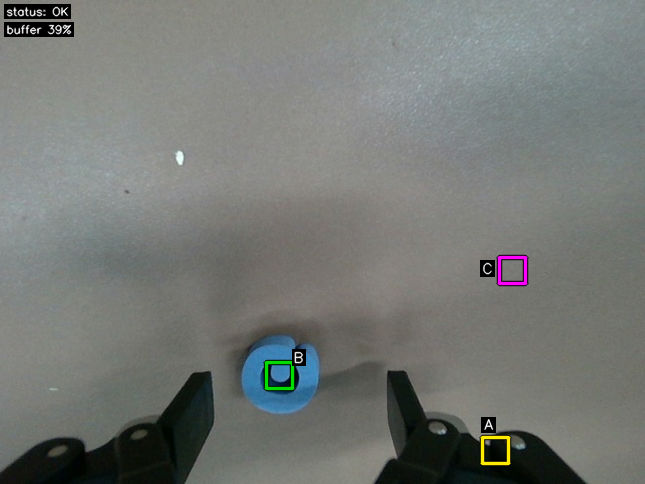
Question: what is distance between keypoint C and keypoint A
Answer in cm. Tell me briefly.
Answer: Estimated: 7.9 centimeters.

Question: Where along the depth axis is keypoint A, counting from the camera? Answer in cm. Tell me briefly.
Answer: Looks like 10.0 centimeters.

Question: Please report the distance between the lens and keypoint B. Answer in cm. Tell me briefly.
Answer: 15.9 centimeters.

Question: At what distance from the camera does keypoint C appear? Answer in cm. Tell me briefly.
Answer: Somewhere near 15.8 centimeters.

